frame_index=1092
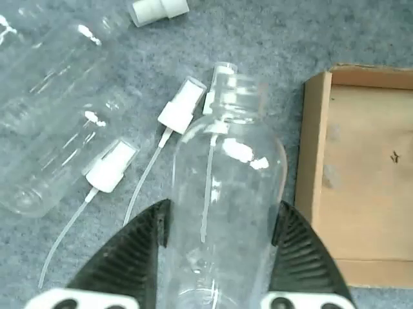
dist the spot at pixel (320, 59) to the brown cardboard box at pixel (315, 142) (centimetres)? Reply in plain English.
About 7.7 centimeters.
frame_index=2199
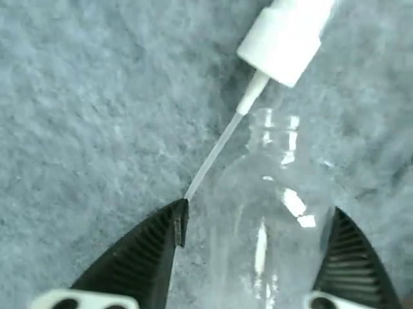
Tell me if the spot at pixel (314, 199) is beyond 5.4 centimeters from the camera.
yes
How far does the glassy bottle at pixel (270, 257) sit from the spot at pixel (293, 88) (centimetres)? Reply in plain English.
Roughly 7.2 centimeters in a straight line.
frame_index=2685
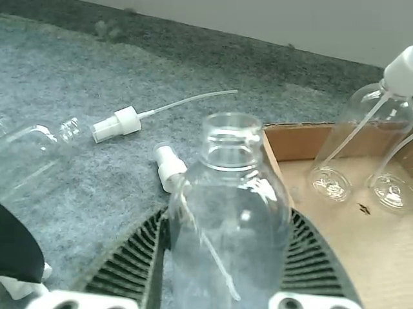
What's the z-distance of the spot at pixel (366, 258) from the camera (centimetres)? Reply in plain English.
Maybe 20.9 centimeters.
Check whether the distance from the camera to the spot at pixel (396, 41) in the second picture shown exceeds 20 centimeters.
no
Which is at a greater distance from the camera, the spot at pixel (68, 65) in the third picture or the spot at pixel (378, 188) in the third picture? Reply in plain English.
Probably the spot at pixel (68, 65) in the third picture.
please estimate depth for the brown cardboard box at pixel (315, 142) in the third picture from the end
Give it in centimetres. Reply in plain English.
That's 20.2 centimeters.
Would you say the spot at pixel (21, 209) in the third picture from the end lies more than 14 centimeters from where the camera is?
yes
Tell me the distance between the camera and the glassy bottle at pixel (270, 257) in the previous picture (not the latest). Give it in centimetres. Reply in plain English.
I'd say 12.7 centimeters.
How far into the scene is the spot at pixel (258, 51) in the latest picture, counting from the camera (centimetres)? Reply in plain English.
It's 40.1 centimeters away.
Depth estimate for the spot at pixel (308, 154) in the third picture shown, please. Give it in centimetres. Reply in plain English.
Its depth is about 26.4 centimeters.
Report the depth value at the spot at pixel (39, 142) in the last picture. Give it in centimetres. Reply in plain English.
Somewhere near 25.3 centimeters.
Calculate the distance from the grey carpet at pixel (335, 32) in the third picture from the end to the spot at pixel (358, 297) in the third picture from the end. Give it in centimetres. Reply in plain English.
Looks like 22.3 centimeters.
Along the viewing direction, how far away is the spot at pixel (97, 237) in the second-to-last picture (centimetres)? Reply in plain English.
Depth: 12.9 centimeters.
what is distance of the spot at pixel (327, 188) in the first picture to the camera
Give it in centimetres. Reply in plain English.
Estimated at 24.3 centimeters.
